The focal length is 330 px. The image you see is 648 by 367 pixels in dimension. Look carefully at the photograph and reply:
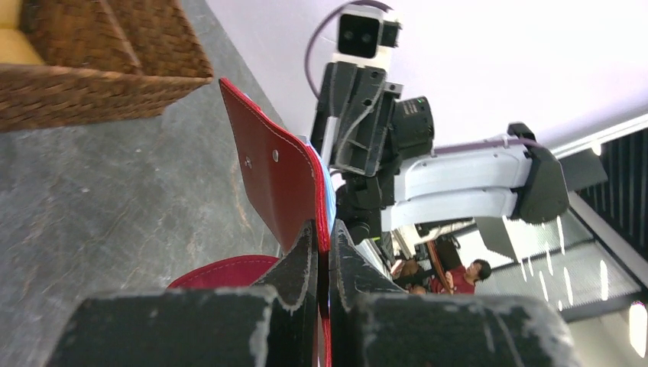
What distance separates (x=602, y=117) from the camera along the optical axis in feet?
2.41

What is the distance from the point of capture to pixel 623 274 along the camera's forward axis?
139.18 inches

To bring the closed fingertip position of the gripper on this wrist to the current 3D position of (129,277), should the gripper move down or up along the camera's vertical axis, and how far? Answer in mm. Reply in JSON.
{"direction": "down", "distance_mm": 52}

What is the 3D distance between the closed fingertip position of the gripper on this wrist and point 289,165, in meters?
0.03

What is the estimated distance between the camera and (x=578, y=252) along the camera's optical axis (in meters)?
3.91

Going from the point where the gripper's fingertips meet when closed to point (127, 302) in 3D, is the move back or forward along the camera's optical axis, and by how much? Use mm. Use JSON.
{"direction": "back", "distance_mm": 117}

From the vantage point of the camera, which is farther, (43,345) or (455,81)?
(455,81)

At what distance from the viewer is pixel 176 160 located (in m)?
0.35

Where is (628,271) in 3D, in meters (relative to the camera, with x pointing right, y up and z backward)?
(3.139, -0.915, -3.435)

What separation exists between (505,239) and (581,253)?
3.77 meters

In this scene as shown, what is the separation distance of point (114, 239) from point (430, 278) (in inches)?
144.73

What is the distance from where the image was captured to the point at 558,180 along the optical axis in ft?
1.45

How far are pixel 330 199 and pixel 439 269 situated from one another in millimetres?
3502

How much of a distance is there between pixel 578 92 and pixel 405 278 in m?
3.17

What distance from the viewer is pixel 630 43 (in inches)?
25.13

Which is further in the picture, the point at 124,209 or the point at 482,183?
the point at 482,183

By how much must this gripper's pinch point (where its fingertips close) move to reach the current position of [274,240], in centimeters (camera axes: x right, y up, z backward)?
(-7.7, -6.2, -32.8)

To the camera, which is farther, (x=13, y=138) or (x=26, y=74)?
(x=13, y=138)

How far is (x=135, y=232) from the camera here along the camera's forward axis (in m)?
0.27

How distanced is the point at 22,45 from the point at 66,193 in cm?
10.7

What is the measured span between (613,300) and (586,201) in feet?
3.82

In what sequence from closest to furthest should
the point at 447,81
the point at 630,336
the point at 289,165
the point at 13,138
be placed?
the point at 289,165, the point at 13,138, the point at 447,81, the point at 630,336

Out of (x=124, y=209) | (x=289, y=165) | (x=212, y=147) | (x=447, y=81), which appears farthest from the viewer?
(x=447, y=81)

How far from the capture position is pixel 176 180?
0.34 m

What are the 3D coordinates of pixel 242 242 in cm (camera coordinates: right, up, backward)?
(-10.6, -7.1, -40.3)

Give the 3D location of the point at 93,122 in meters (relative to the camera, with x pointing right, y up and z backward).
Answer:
(-0.193, 0.051, -0.268)

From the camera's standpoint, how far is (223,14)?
615mm
